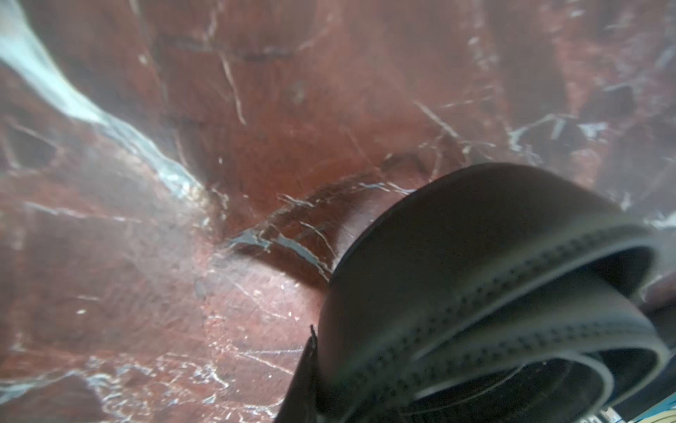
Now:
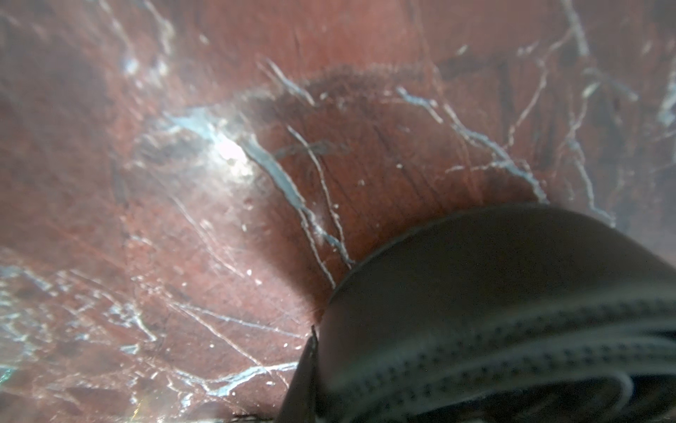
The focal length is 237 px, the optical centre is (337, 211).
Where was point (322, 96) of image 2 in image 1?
[317, 201]
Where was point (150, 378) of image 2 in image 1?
[225, 418]
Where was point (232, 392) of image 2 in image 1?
hidden
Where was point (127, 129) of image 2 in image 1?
[203, 254]
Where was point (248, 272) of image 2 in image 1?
[289, 314]
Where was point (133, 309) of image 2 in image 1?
[211, 367]
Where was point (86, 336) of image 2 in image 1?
[176, 400]
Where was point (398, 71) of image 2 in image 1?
[356, 176]
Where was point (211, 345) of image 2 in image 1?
[270, 375]
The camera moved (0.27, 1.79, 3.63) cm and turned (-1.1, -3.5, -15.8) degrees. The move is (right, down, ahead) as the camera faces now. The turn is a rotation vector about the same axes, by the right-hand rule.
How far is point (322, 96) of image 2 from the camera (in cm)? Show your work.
In image 1: (317, 201)
Lens distortion: small, but non-square pixels can throw off triangulation
Depth ≈ 5.4 cm
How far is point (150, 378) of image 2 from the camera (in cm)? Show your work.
In image 1: (225, 418)
Lens distortion: small, but non-square pixels can throw off triangulation
Depth ≈ 11.6 cm
